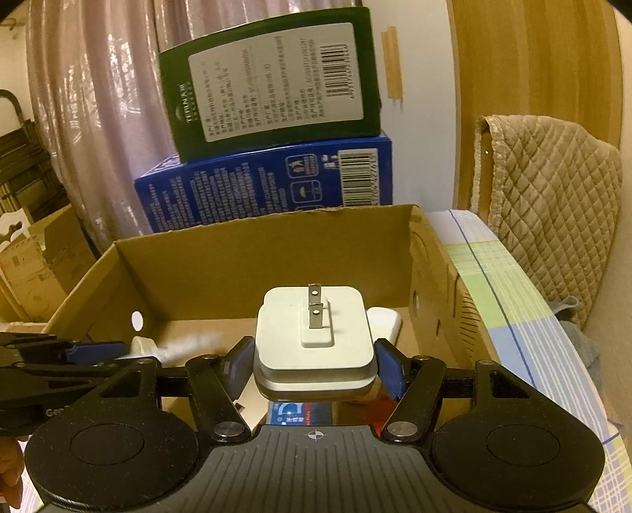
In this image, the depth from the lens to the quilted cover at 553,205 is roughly 41.2cm.
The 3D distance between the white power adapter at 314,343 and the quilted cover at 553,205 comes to 55.6cm.
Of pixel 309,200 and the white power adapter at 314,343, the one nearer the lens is the white power adapter at 314,343.
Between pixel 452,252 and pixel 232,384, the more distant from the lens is pixel 452,252.
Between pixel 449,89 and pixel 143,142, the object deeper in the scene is pixel 143,142.
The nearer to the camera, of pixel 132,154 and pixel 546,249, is pixel 546,249.
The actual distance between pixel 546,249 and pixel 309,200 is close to 50.5cm.
